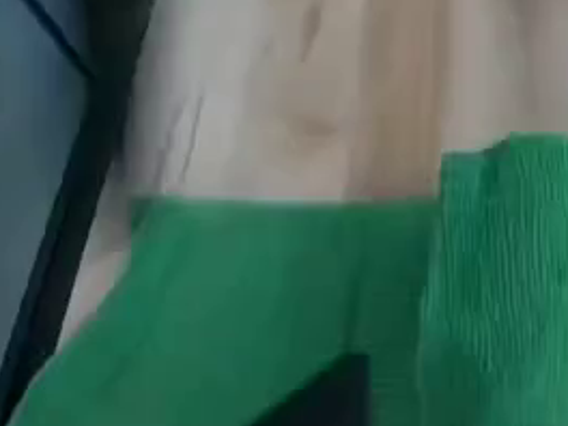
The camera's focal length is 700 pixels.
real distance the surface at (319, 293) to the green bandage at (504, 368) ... 2.5 in
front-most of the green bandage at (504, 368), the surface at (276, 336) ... the green bandage at (504, 368)
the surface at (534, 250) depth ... 6.5 in
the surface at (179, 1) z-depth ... 12.3 in
